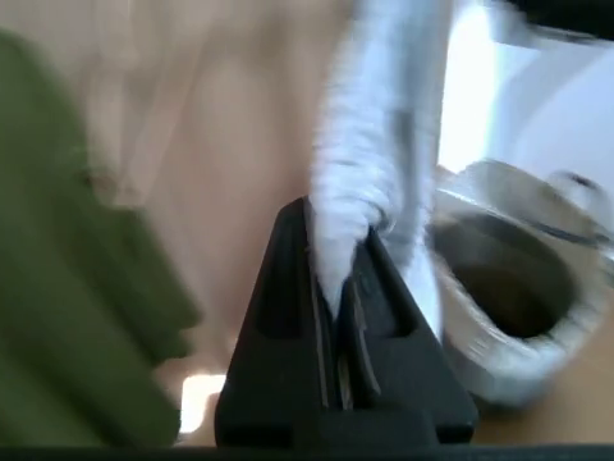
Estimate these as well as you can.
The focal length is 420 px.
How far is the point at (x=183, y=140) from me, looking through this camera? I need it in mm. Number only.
755
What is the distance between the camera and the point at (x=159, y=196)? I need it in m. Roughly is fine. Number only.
0.77
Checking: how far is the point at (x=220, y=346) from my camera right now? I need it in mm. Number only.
1048
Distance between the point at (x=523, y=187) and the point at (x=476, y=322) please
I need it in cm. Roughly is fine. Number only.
46
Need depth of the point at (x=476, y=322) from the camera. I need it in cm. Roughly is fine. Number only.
79
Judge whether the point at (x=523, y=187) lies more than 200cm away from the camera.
nope
